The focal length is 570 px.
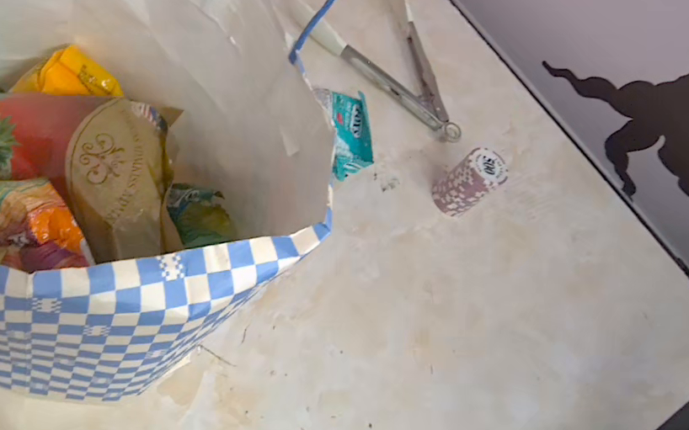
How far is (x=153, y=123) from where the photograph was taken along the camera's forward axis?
15.00 inches

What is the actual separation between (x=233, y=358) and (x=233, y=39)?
10.29 inches

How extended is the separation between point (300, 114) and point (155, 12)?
14.0cm

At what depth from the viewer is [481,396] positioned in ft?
1.92

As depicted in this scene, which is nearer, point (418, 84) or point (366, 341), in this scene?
point (366, 341)

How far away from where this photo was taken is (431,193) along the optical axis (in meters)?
0.67

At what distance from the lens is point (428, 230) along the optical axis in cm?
64.6

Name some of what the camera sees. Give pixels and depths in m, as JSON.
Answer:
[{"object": "small patterned cylinder", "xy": [468, 177], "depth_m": 0.627}, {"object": "paper bag", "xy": [97, 329], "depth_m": 0.242}]

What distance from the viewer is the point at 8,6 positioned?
14.37 inches

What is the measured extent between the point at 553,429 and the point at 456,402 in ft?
0.31

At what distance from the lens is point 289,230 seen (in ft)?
1.11

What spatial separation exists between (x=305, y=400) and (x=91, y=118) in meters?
0.29

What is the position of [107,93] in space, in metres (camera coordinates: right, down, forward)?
(-0.190, -0.093, 0.424)

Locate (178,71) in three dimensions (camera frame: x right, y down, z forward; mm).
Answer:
(-124, -103, 408)

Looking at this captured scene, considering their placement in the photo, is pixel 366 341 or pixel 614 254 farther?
pixel 614 254

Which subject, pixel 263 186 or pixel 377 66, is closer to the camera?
pixel 263 186

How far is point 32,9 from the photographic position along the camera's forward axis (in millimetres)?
376

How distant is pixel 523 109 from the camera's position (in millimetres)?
796
